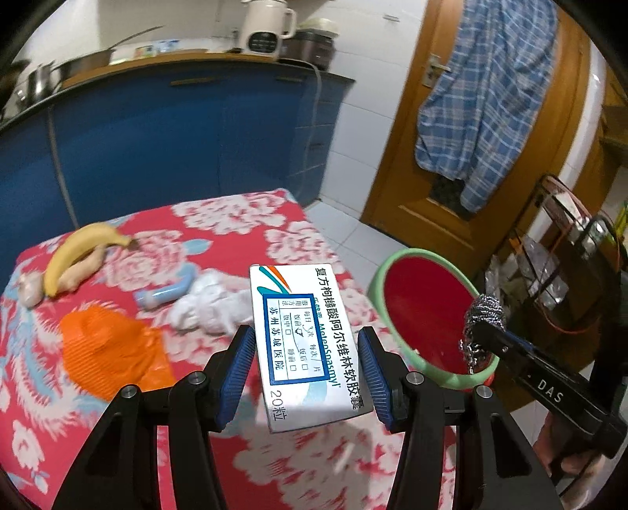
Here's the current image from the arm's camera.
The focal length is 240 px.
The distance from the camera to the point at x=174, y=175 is 22 inches.
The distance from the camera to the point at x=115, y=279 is 9 inches.
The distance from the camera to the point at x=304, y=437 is 6 inches.
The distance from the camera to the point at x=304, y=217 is 15 inches.
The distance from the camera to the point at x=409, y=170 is 42 inches.
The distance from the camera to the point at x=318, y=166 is 49 inches.
